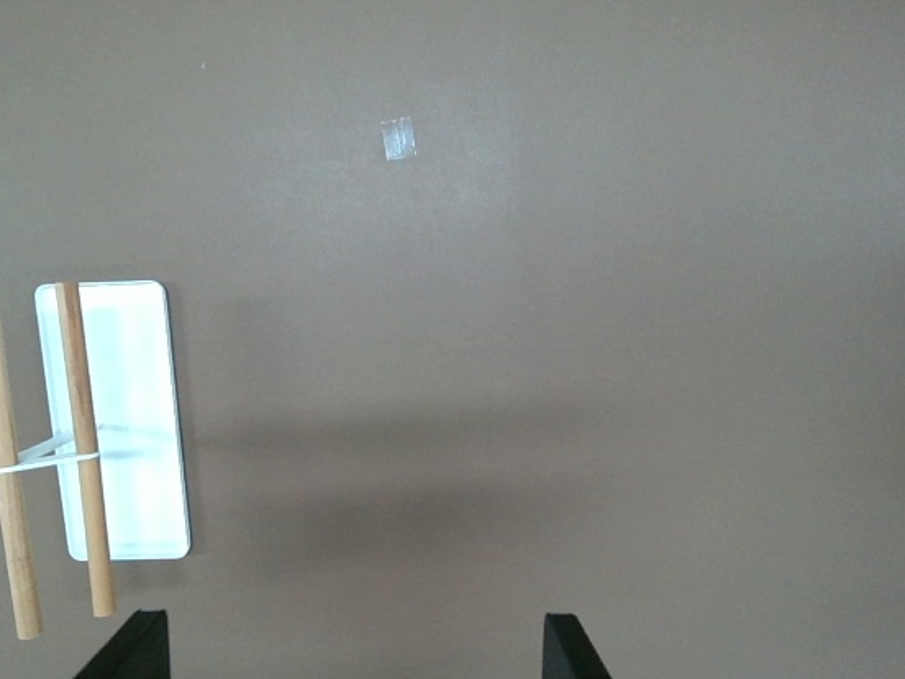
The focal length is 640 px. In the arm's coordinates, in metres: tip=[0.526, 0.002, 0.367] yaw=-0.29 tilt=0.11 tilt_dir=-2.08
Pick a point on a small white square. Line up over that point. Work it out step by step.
Small white square: at (399, 136)
Spot straight below the gripper: (396, 373)
Error right in the picture ≈ 0.005 m
Error up in the picture ≈ 0.188 m
Picture right, in the arm's axes = (cos(yaw), sin(yaw)) = (cos(-0.29), sin(-0.29)) = (0.958, -0.286)
Picture up, in the arm's axes = (-sin(yaw), cos(yaw)) = (0.286, 0.958)
Move = error right · picture right + error up · picture up = 0.005 · (0.958, -0.286) + 0.188 · (0.286, 0.958) = (0.059, 0.179) m
Goal = tip + move = (0.526, 0.002) + (0.059, 0.179) = (0.585, 0.181) m
Length of the move = √(0.059² + 0.179²) = 0.188 m
Lined up before the move (within 0.02 m)? 0.188 ≥ 0.02, so no
